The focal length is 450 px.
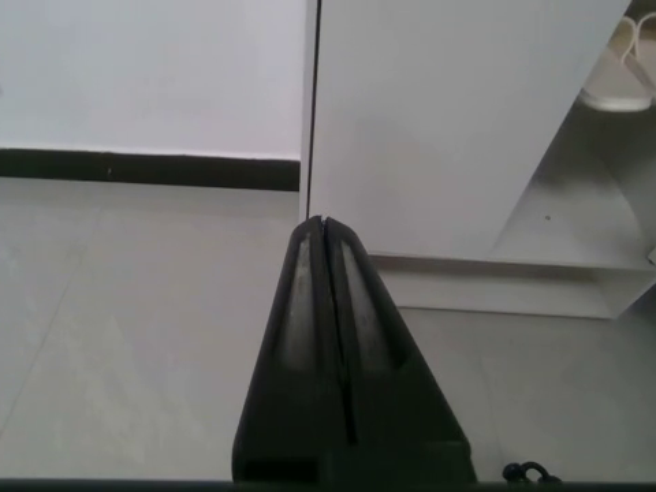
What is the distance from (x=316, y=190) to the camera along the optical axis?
50.8 centimetres

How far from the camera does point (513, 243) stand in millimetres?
625

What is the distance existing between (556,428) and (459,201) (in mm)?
344

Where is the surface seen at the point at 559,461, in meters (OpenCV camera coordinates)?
(0.291, 0.273, 0.590)

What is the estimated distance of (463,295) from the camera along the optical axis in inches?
28.43

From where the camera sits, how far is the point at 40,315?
63.5cm

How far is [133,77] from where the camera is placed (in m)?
0.663

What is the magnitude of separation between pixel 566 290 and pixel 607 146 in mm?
227

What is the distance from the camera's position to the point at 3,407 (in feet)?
1.820

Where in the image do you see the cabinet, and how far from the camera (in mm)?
[507, 284], 734 mm

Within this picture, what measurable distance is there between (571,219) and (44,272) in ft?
2.625

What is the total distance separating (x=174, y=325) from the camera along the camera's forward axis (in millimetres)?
645

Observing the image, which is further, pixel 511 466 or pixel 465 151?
pixel 511 466

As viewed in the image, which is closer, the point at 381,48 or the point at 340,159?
the point at 381,48

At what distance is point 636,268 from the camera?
62.2 cm

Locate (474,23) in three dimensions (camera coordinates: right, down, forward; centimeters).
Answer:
(11.7, -18.0, 37.6)

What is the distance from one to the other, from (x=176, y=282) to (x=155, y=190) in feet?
0.685

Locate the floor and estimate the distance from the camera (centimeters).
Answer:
[97, 315], 64.3 centimeters

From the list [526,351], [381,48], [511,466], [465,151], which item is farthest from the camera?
[526,351]
